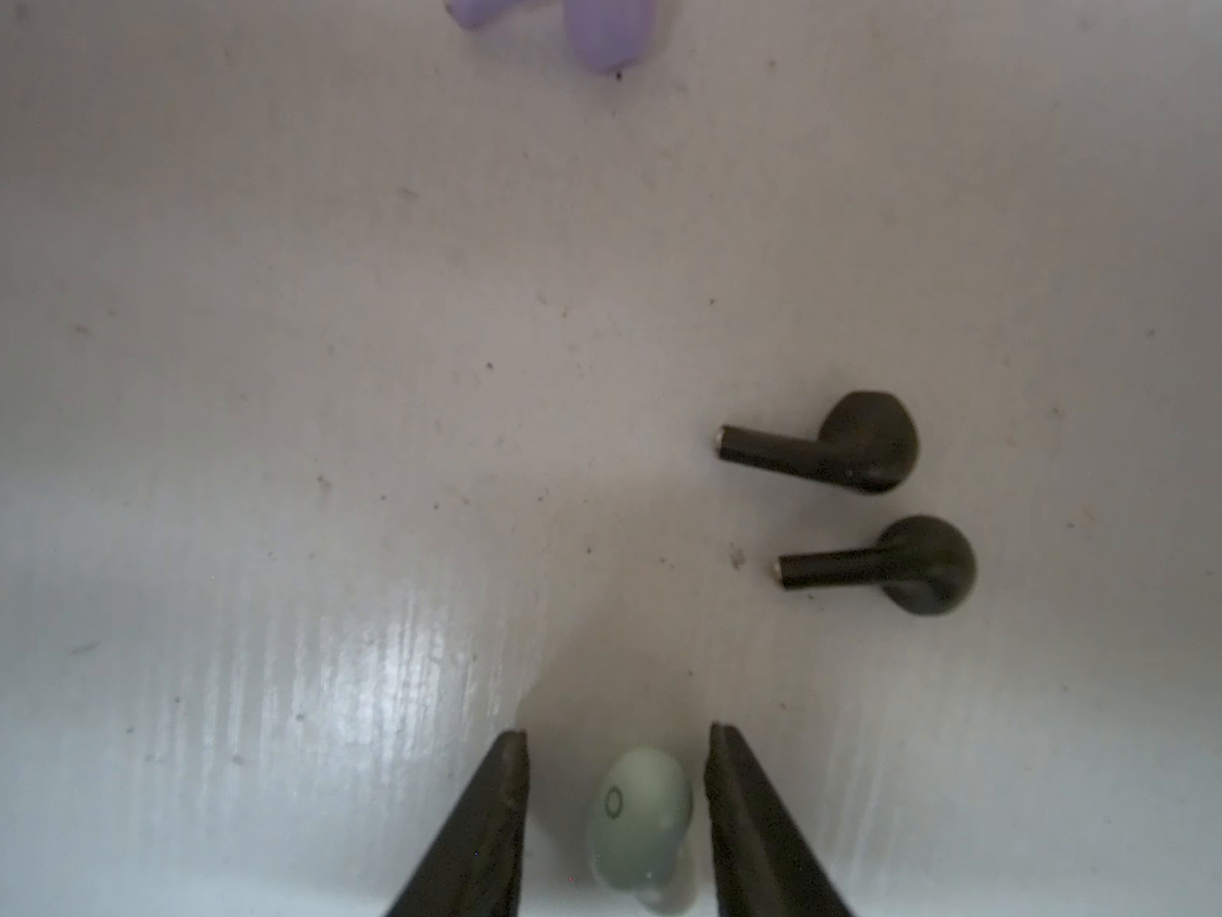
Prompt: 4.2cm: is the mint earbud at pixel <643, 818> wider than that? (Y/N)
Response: N

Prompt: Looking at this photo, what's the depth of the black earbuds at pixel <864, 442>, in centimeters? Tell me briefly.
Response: The distance from the camera to the black earbuds at pixel <864, 442> is 8.9cm.

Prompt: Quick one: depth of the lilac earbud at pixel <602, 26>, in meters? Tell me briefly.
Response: In camera coordinates, the lilac earbud at pixel <602, 26> has a depth of 0.082m.

